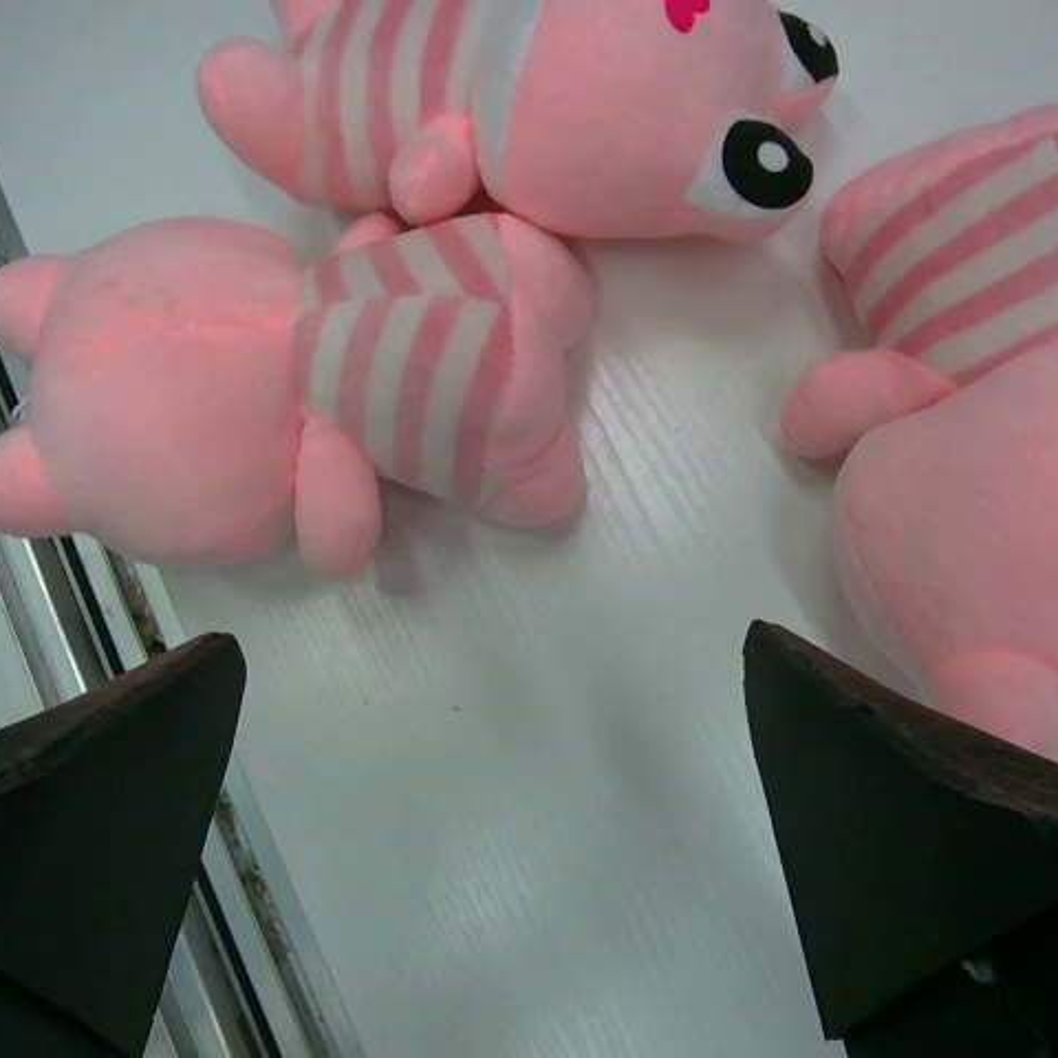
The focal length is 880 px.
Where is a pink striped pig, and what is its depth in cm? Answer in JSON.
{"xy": [611, 120], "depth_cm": 24.2}
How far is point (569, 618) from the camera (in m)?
0.297
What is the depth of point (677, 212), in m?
0.260
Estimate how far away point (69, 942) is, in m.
0.093
